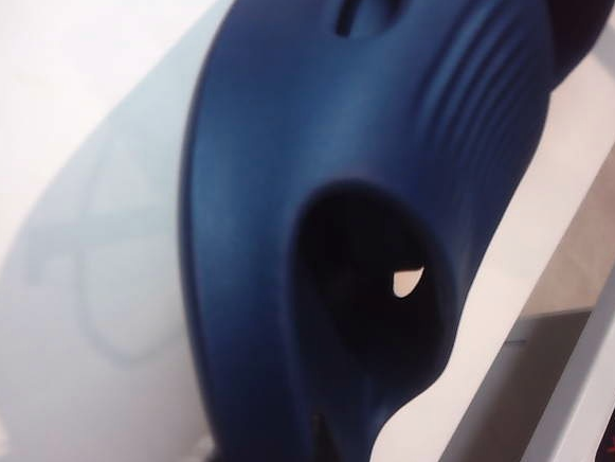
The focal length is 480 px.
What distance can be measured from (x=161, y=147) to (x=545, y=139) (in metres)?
0.27

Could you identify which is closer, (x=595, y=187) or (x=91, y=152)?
(x=91, y=152)

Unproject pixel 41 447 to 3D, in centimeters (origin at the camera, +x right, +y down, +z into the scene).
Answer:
(-9.8, 8.0, 18.1)

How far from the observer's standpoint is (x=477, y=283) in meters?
0.29

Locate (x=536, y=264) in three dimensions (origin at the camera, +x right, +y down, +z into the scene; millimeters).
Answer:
(150, 22, 311)

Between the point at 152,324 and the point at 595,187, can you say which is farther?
the point at 595,187

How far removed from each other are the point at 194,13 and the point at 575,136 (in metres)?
0.28

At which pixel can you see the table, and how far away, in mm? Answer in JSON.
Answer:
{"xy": [64, 140], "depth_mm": 205}

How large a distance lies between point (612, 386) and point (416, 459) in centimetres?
15.2

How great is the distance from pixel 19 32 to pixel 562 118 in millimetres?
341

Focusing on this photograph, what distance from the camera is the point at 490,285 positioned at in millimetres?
291

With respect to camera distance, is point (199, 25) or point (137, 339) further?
point (199, 25)

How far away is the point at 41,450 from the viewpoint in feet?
0.59

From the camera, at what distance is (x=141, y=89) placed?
222 millimetres

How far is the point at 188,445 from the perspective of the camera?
0.20m

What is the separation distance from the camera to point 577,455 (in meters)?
0.28

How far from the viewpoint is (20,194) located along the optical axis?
7.64 inches

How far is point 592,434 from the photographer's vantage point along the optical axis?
29.0 cm
